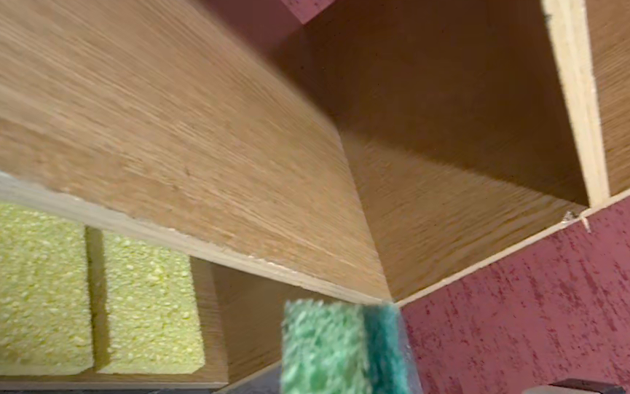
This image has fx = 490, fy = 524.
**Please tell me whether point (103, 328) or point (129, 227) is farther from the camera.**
point (103, 328)

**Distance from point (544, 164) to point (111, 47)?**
0.250 m

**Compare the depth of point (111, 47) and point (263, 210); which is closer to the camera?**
point (111, 47)

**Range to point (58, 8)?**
0.187 m

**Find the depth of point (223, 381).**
0.392 m

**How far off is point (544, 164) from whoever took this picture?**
0.305 m

